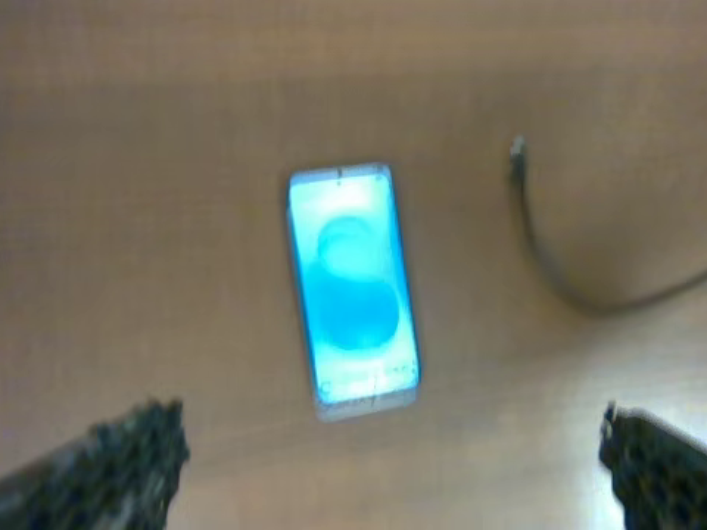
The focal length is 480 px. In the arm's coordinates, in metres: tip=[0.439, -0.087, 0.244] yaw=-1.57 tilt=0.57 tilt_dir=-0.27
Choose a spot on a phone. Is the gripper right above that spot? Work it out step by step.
Phone: at (352, 289)
Going straight down, the gripper lands at: (342, 344)
Gap right in the image ≈ 0.007 m
Gap up in the image ≈ 0.040 m
Image right, in the arm's axes = (cos(yaw), sin(yaw)) = (cos(-1.57), sin(-1.57)) = (0.001, -1.000)
Image up, in the arm's axes = (-sin(yaw), cos(yaw)) = (1.000, 0.001)
Move = gap right * image right + gap up * image up = 0.007 * (0.001, -1.000) + 0.040 * (1.000, 0.001) = (0.040, -0.007) m
New position = tip + move = (0.439, -0.087) + (0.040, -0.007) = (0.479, -0.094) m
Length of the move = sqrt(0.040^2 + (-0.007)^2) = 0.041 m
Lined up (within 0.02 m)? 0.041 >= 0.02, so no
